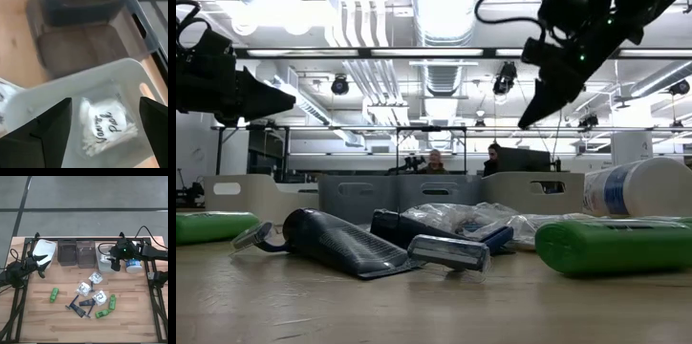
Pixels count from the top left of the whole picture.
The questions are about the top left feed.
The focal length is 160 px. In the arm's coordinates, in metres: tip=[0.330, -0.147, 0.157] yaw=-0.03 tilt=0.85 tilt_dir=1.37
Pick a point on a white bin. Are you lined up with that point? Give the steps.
White bin: pixel (85, 75)
Spot straight below the gripper: (85, 132)
Error right in the picture ≈ -0.004 m
Error up in the picture ≈ 0.076 m
Picture right, in the arm's axes = (cos(yaw), sin(yaw)) = (cos(-0.03), sin(-0.03)) = (1.000, -0.030)
Picture up, in the arm's axes = (-sin(yaw), cos(yaw)) = (0.030, 1.000)
Move = error right * picture right + error up * picture up = -0.004 * (1.000, -0.030) + 0.076 * (0.030, 1.000) = (-0.002, 0.076) m
New position = tip + move = (0.330, -0.147) + (-0.002, 0.076) = (0.328, -0.071) m
Length of the move = sqrt((-0.002)^2 + 0.076^2) = 0.076 m
Lined up (within 0.02 m)? 0.076 >= 0.02, so no
